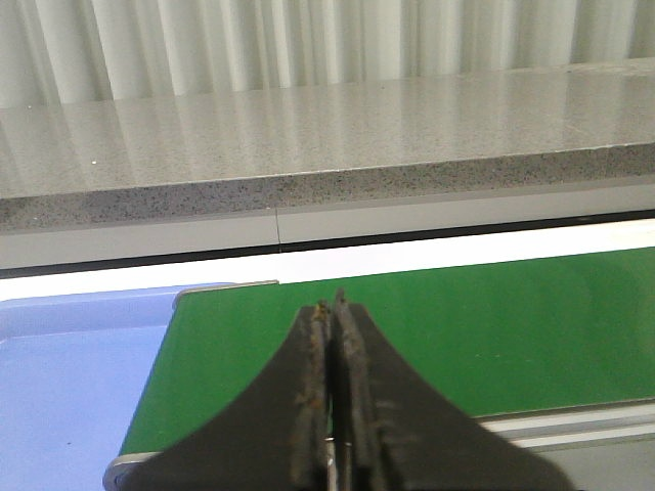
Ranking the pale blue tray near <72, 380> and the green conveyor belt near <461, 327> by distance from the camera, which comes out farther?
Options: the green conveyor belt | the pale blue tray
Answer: the pale blue tray
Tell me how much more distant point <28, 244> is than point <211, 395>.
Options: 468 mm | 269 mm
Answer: 269 mm
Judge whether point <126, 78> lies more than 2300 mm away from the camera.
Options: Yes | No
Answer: No
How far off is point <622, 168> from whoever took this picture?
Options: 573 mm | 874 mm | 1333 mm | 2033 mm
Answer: 573 mm
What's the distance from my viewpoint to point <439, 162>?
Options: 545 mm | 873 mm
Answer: 545 mm
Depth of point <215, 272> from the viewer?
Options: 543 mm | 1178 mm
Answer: 543 mm
